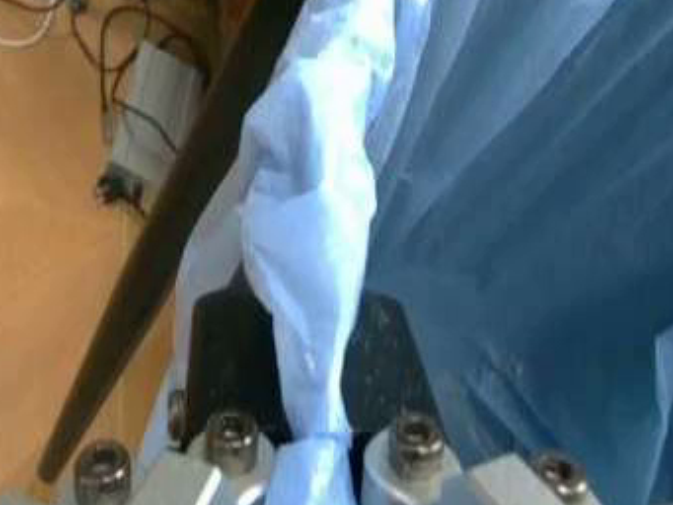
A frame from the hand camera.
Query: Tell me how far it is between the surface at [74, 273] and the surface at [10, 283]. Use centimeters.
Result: About 9.9 cm, straight-line.
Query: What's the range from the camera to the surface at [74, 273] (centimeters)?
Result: Its depth is about 96.6 cm.
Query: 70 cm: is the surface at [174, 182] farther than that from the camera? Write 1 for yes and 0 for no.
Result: 0
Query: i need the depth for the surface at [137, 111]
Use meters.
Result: Maybe 1.107 m.
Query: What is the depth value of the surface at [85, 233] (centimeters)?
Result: 100.7 cm, roughly.
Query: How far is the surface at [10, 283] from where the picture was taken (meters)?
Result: It's about 0.901 m away.
